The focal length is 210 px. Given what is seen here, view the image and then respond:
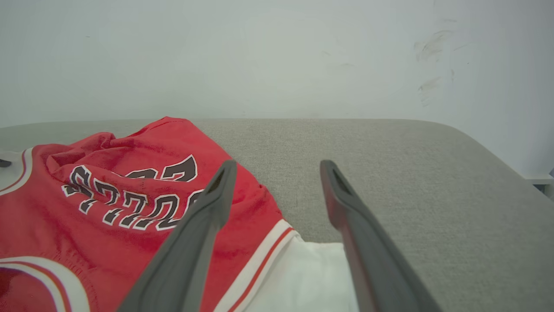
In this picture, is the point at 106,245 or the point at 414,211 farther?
the point at 414,211

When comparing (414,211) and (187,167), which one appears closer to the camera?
(414,211)

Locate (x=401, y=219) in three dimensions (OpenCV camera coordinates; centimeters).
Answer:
(12.9, 6.7, 21.3)

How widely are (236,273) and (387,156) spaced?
0.817 feet

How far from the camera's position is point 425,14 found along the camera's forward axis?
1.442 ft

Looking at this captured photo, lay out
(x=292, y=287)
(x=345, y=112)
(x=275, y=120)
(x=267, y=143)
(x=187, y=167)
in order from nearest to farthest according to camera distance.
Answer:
(x=292, y=287)
(x=187, y=167)
(x=267, y=143)
(x=275, y=120)
(x=345, y=112)

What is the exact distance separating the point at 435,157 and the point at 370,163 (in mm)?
103

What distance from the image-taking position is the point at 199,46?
1.684ft

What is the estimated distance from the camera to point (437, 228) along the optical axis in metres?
0.20

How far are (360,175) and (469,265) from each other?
0.429 feet

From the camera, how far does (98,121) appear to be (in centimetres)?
45.4

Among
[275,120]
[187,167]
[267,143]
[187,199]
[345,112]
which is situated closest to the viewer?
[187,199]

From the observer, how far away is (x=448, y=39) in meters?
0.46

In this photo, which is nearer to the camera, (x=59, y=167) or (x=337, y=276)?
(x=337, y=276)

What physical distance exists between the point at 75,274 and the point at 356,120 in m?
0.44

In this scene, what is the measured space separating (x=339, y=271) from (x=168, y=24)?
0.60 m

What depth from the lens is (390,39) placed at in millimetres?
473

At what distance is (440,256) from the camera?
18.2 centimetres

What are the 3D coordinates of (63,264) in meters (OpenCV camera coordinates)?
(-0.181, 0.094, 0.170)

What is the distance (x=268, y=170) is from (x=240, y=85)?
360mm

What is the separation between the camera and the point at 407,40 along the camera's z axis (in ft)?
1.54

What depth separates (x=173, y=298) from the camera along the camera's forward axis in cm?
5.3

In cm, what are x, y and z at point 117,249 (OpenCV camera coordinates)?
(-13.6, 8.2, 17.8)
